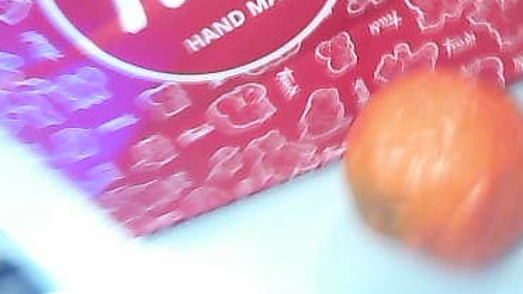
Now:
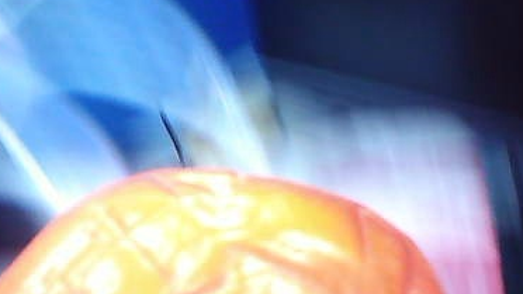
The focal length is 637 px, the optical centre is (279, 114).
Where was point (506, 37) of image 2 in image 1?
out of view
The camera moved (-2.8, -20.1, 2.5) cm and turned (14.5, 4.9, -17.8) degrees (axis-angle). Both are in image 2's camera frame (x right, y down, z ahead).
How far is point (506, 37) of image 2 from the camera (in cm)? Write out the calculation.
In image 1: out of view, so can't triangulate
Depth by eye ≈ 35.0 cm
